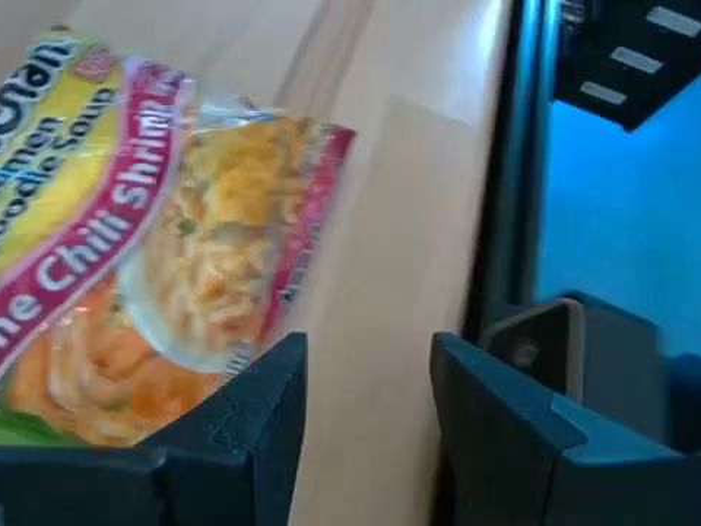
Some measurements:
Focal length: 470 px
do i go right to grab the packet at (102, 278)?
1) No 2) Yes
1) No
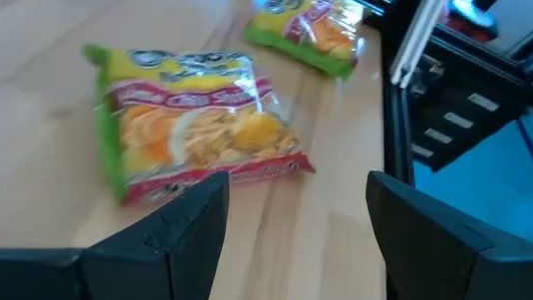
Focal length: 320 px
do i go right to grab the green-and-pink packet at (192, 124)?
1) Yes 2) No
2) No
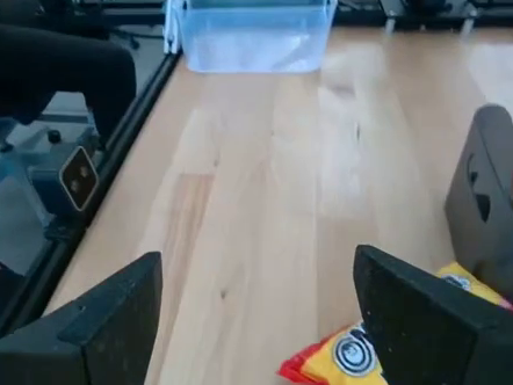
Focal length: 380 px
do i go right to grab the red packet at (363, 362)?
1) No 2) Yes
2) Yes
